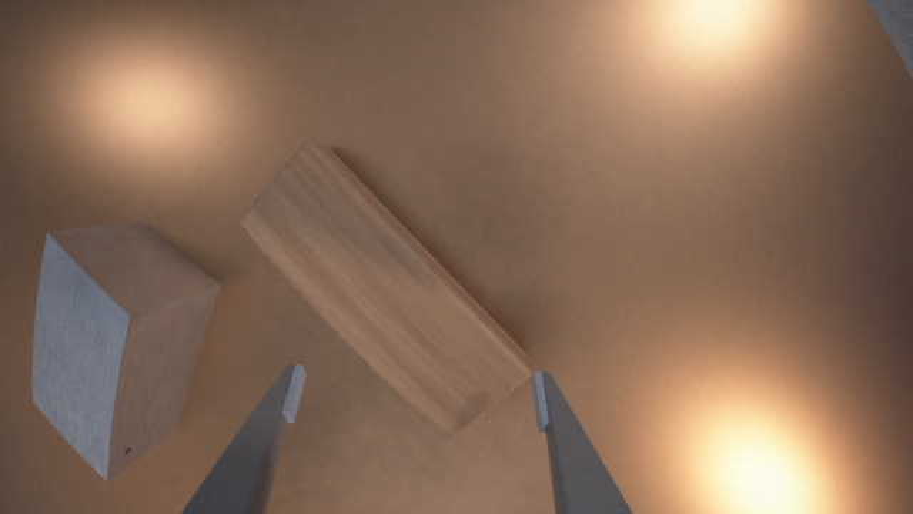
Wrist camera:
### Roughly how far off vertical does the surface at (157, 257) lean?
0°

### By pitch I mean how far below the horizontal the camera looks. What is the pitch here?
81°

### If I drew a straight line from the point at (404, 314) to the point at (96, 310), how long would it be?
12.4 centimetres

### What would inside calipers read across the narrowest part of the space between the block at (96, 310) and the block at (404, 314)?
4.0 centimetres

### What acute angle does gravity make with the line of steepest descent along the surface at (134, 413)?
0°

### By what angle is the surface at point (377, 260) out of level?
0°

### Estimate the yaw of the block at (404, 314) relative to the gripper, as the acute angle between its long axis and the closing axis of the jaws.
45°

